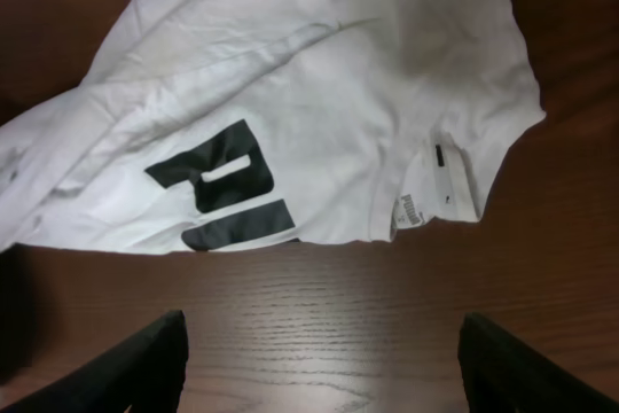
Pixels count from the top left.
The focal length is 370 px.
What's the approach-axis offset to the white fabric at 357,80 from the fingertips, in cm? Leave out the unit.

16.6

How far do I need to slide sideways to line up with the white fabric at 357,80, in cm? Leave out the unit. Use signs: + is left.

-2.0

